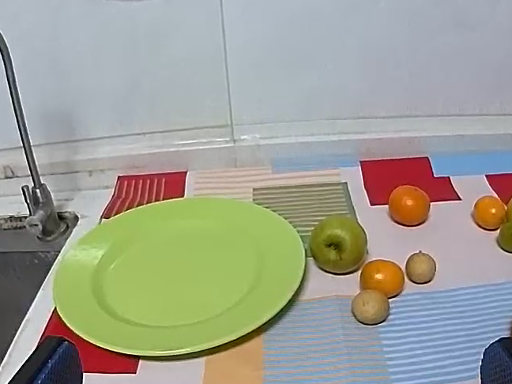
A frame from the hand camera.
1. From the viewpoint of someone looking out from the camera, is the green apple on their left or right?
right
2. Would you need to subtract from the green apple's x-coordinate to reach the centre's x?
yes
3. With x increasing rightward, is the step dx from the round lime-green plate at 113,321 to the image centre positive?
yes
